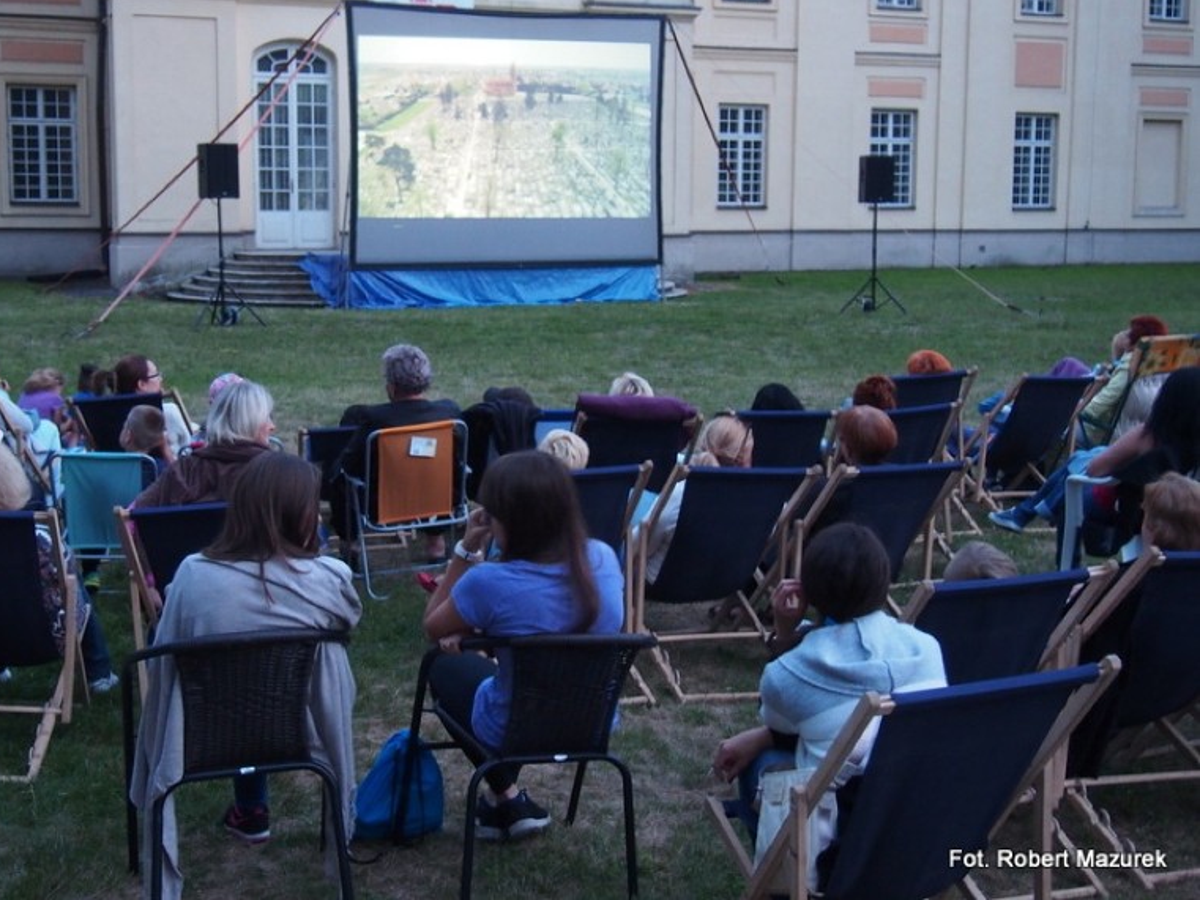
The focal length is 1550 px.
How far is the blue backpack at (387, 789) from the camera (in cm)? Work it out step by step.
Edge pixels: (407, 728), (408, 839)
Physical size ≈ 26.8 cm
Size in pixels = √((408 − 407)² + (839 − 728)²) = 111 px
Depth = focal length × physical size / size in pixels = 1550 × 26.8 / 111 = 374.2 cm
